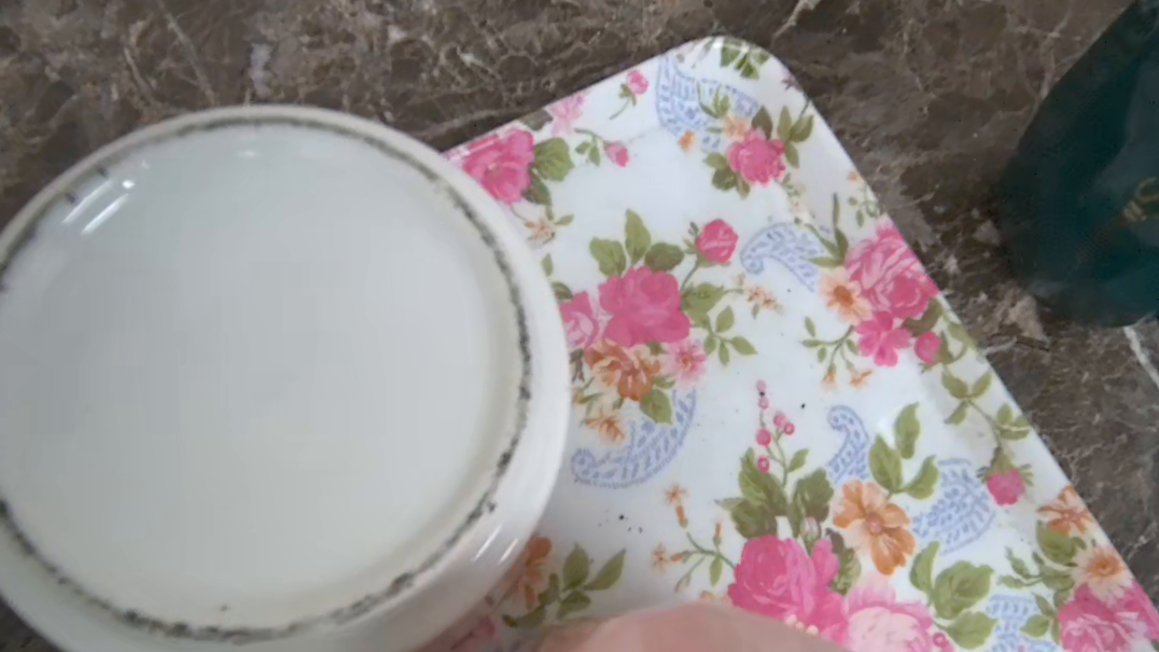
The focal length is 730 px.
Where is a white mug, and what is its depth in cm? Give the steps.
Position in the image: (243, 373)
Opposite edges: (87, 157), (422, 647)
Apparent size = √((422 - 87)² + (647 - 157)²) = 594 px
True size ≈ 7.7 cm
Distance from the camera = focal length × true size / apparent size = 730 × 7.7 / 594 = 9.5 cm
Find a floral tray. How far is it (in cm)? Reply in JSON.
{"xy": [860, 405], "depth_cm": 20.9}
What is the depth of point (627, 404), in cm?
19.4
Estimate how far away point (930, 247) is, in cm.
23.3
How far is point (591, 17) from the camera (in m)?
0.23
